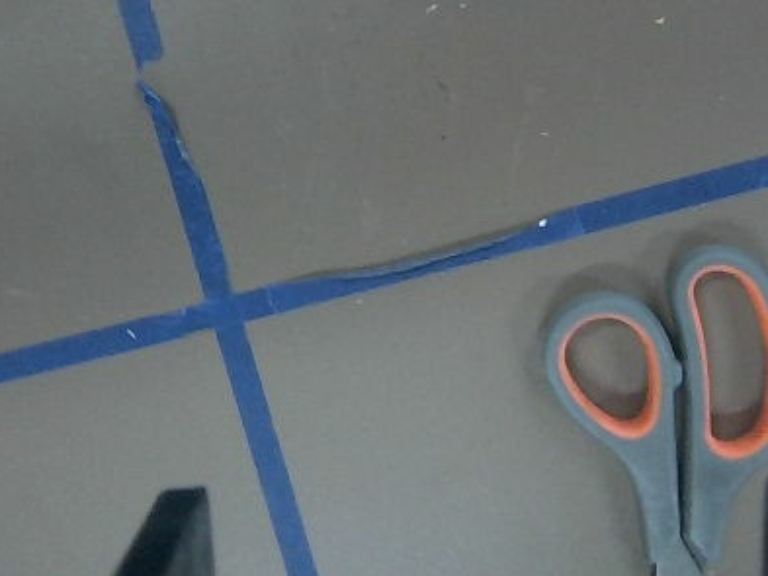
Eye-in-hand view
Lining my fingers up with the scissors takes a sideways move of 2.9 in to the right.
To be level with the scissors, the gripper must still advance 5.0 in.
